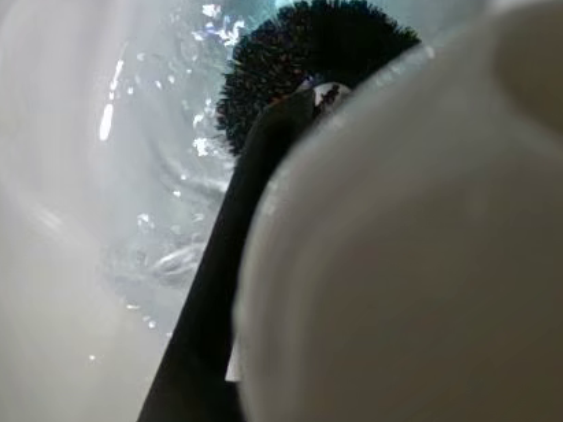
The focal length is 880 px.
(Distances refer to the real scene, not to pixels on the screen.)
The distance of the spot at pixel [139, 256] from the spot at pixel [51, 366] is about 0.058 m.
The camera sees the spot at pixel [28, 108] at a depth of 0.355 m.
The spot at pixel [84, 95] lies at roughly 0.370 m from the camera.
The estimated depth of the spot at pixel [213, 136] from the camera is 0.391 m.
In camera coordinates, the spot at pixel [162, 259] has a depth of 0.388 m.
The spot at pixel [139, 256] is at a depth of 0.386 m.
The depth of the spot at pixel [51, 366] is 0.365 m.
